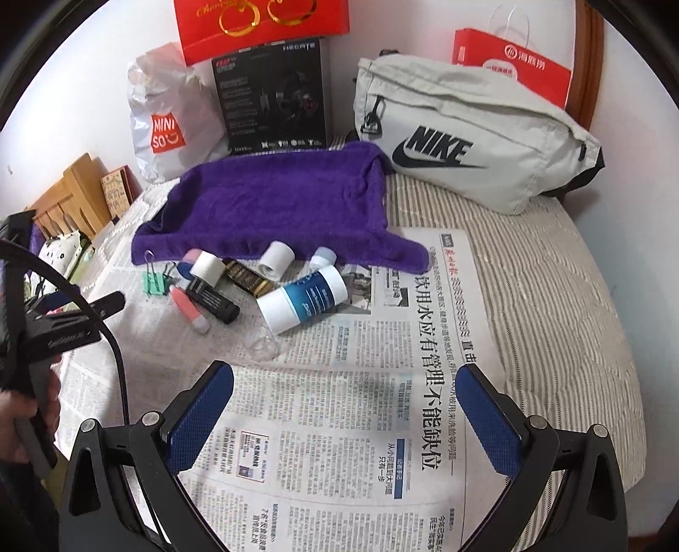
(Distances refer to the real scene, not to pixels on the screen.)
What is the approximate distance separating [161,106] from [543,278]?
0.651m

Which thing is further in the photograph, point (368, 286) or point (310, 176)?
point (310, 176)

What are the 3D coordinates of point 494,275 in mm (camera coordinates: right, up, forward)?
(169, 15, 261)

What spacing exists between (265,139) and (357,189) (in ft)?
0.850

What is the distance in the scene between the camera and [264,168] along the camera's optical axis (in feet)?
1.295

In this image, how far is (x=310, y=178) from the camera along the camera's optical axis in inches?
15.00

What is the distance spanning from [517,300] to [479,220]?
135mm

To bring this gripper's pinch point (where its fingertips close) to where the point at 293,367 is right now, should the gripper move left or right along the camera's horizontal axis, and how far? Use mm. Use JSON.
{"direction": "left", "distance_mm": 44}

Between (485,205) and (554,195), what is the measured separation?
23.0cm

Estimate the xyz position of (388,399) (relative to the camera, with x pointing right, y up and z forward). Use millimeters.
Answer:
(33, -86, 188)

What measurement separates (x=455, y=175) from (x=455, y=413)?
0.310 meters

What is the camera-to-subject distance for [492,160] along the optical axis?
0.280m

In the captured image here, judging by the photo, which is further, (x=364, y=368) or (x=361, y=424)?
(x=364, y=368)

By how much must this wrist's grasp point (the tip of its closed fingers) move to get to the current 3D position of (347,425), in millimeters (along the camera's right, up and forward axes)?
(1, -67, 49)

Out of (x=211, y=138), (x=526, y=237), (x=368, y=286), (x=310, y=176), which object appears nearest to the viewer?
(x=368, y=286)

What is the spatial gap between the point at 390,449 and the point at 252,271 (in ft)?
0.707

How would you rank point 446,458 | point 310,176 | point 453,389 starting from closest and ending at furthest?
point 446,458
point 453,389
point 310,176

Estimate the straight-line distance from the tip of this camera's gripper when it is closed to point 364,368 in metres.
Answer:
0.081

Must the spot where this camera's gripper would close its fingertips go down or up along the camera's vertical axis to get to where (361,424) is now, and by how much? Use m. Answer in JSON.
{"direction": "down", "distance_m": 0.066}

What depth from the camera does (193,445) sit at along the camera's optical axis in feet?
0.214

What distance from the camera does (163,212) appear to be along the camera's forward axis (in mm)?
311

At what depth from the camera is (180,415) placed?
0.065m

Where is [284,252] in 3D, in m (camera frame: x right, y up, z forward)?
(-0.062, 0.038, 0.261)

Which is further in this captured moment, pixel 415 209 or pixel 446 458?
pixel 415 209

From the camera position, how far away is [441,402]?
0.602 ft

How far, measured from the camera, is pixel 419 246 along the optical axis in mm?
254

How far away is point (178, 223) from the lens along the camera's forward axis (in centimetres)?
33.9
